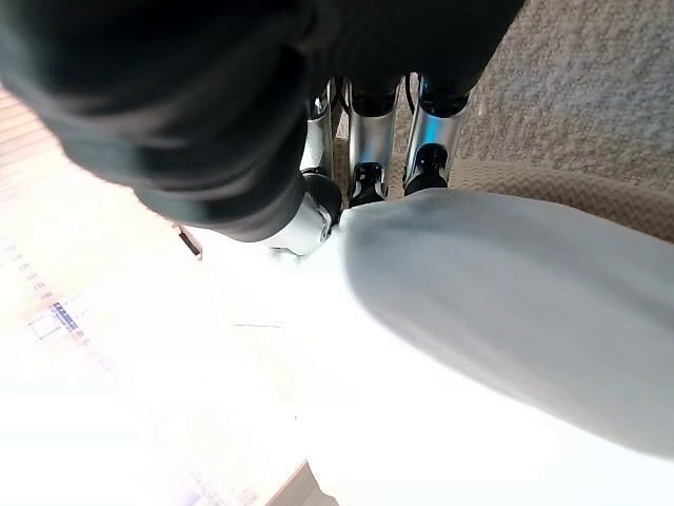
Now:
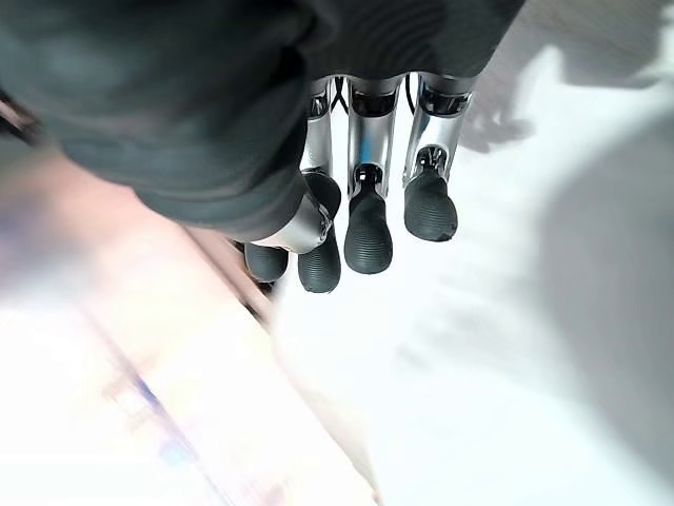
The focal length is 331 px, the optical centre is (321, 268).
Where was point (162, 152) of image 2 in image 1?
moved
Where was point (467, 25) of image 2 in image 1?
on the gripper
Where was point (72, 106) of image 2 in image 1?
on the gripper
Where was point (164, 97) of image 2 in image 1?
on the gripper
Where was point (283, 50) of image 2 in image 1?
on the gripper
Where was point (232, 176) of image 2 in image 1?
on the gripper
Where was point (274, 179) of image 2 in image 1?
on the gripper
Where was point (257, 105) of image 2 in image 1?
on the gripper
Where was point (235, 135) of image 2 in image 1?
on the gripper
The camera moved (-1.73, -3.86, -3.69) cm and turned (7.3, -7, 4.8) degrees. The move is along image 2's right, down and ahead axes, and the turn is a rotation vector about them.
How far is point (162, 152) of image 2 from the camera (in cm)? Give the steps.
In image 1: it moved, so can't triangulate
Estimated depth: about 7.3 cm
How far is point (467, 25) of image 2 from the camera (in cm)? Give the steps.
In image 1: it moves with the camera, so can't triangulate
Estimated depth: about 9.6 cm
